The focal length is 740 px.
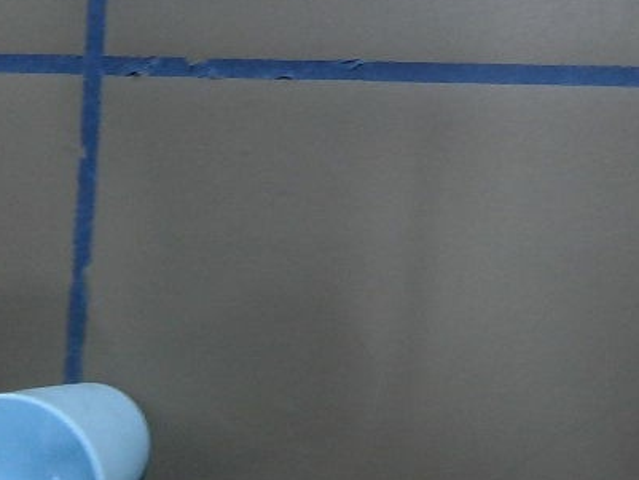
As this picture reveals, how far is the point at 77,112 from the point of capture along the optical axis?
37.1 cm

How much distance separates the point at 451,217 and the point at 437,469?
118 millimetres

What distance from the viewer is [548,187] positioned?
0.345 metres

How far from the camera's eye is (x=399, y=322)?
35.2 centimetres

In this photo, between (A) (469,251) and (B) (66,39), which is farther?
(B) (66,39)

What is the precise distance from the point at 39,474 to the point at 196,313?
0.340ft

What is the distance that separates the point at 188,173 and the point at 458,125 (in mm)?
134

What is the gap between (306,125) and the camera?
0.358 metres

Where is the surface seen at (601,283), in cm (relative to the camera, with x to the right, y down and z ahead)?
(13.1, 2.0, 34.2)

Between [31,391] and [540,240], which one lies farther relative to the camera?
[540,240]

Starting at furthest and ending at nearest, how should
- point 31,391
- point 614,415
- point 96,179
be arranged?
point 96,179 → point 614,415 → point 31,391

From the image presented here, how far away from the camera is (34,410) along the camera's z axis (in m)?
0.347

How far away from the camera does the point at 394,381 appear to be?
0.352 metres

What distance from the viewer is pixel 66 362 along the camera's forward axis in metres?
0.371

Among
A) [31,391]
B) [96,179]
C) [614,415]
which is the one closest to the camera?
[31,391]

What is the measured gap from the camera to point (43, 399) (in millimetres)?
290

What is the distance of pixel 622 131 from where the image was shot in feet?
1.119

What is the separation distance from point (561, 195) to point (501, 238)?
35 mm

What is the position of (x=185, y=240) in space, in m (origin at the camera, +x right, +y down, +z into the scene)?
(-0.066, 0.000, 0.364)

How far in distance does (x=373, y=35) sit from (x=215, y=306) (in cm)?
15.3

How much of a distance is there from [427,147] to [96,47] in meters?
0.174

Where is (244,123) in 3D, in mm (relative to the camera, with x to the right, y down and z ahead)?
(-37, -57, 361)

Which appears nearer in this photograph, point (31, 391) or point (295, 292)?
point (31, 391)
